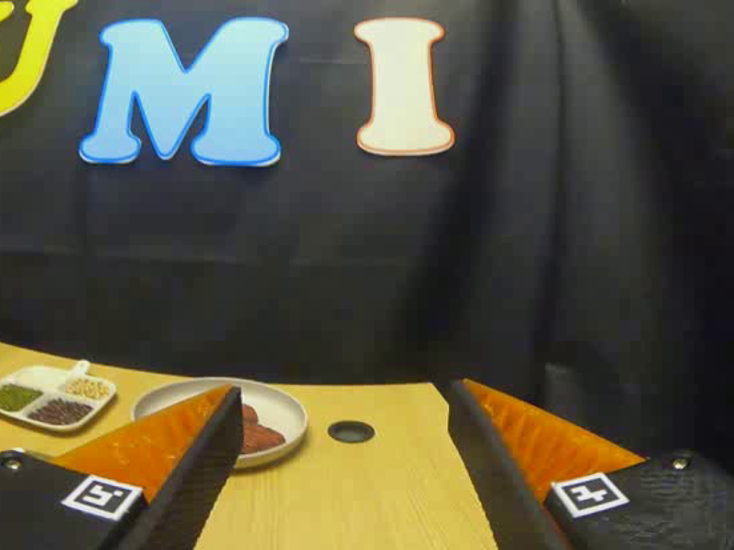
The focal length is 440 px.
Input: Point to the shallow round dish, then give the depth in metres. Write none for anything that's not in the picture.
Output: (283, 409), 0.493 m
Input: Find a wooden table. Give the pixel, then the depth in metres. Write none for anything that's not in the picture.
Output: (343, 536), 0.286 m
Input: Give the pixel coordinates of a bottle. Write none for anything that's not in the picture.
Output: none
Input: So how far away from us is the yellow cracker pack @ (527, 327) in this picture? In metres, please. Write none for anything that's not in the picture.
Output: none
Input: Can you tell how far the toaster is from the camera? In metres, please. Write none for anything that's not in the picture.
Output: none
